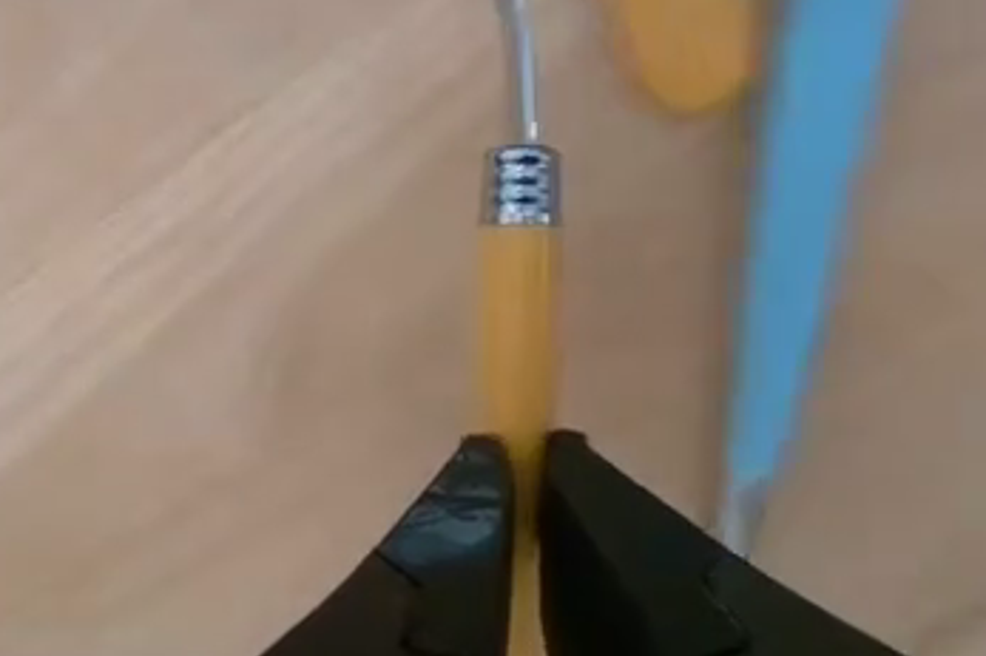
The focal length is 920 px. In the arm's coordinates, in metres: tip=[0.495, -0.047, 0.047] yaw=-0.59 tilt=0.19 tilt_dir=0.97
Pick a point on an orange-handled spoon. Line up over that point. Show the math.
Orange-handled spoon: at (512, 345)
Going straight down, the gripper lands at: (483, 394)
Offset right in the image ≈ 0.000 m
Offset up in the image ≈ 0.018 m
Image right, in the arm's axes = (cos(yaw), sin(yaw)) = (cos(-0.59), sin(-0.59)) = (0.831, -0.556)
Image up, in the arm's axes = (-sin(yaw), cos(yaw)) = (0.556, 0.831)
Move = offset right × image right + offset up × image up = 0.000 × (0.831, -0.556) + 0.018 × (0.556, 0.831) = (0.010, 0.015) m
Goal = tip + move = (0.495, -0.047) + (0.010, 0.015) = (0.505, -0.032) m
Distance to move = √(0.010² + 0.015²) = 0.018 m
Lined up already (within 0.02 m)? 0.018 < 0.02, so yes
